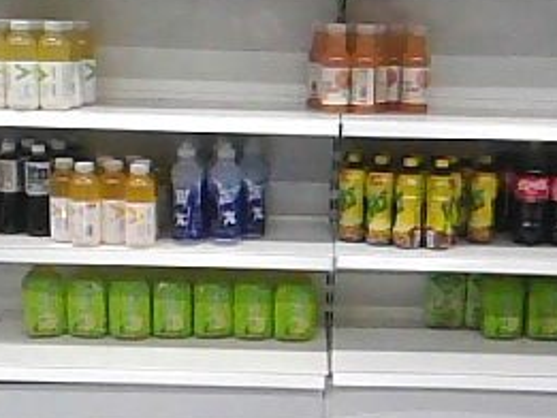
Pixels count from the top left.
[request] What distance separates the spot at (481, 370) from the camera?
[reply] ~233 cm
[request] What's the as-the-crow-flies distance from the spot at (131, 207) to the spot at (26, 107)?
[reply] ~30 cm
[request] Depth estimate for the spot at (432, 43), please.
[reply] ~250 cm
[request] Along the viewing direction, how far away is the spot at (214, 58)?
[reply] ~253 cm
[request] Is the spot at (26, 107) out past 360 cm from the camera? Reply YES or NO.
[reply] NO
